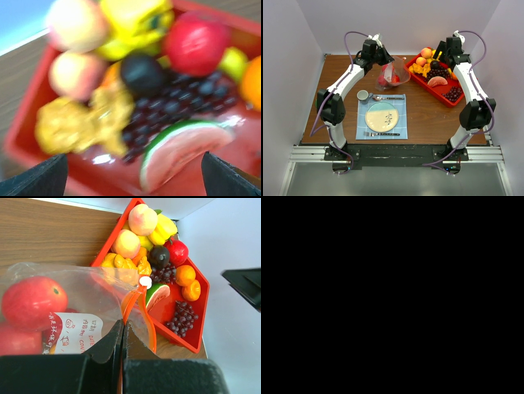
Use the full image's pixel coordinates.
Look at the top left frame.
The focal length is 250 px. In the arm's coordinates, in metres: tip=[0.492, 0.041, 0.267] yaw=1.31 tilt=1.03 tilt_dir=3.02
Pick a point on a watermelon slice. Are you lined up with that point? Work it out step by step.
Watermelon slice: at (181, 150)
Where the gripper would land if lowered straight down: (168, 161)
Error right in the image: about 0.019 m
Error up in the image: about 0.015 m
Image right, in the arm's axes = (cos(yaw), sin(yaw)) = (cos(1.31), sin(1.31)) = (0.258, 0.966)
Image up, in the arm's axes = (-sin(yaw), cos(yaw)) = (-0.966, 0.258)
Move = error right * image right + error up * image up = 0.019 * (0.258, 0.966) + 0.015 * (-0.966, 0.258) = (-0.010, 0.022) m
New position = tip + move = (0.492, 0.041) + (-0.010, 0.022) = (0.482, 0.063) m
Distance to move = sqrt((-0.010)^2 + 0.022^2) = 0.024 m
Lined up (within 0.02 m)? 0.024 >= 0.02, so no
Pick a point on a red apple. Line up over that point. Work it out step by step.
Red apple: at (197, 42)
Where the gripper would land if lowered straight down: (168, 161)
Error right in the image: about 0.044 m
Error up in the image: about 0.132 m
Image right, in the arm's axes = (cos(yaw), sin(yaw)) = (cos(1.31), sin(1.31)) = (0.258, 0.966)
Image up, in the arm's axes = (-sin(yaw), cos(yaw)) = (-0.966, 0.258)
Move = error right * image right + error up * image up = 0.044 * (0.258, 0.966) + 0.132 * (-0.966, 0.258) = (-0.116, 0.077) m
New position = tip + move = (0.492, 0.041) + (-0.116, 0.077) = (0.376, 0.118) m
Distance to move = sqrt((-0.116)^2 + 0.077^2) = 0.139 m
Lined up to begin with (within 0.02 m)? 0.139 >= 0.02, so no
